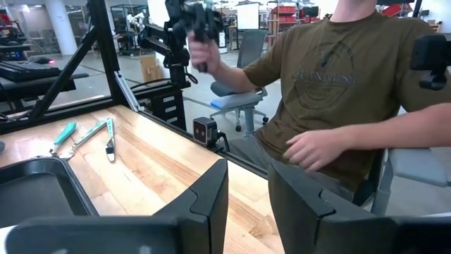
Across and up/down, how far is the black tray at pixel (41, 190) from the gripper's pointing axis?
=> The gripper should go 30.0 cm to the left and 15.3 cm down.
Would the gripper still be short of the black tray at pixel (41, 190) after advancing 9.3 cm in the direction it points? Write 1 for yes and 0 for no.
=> 1
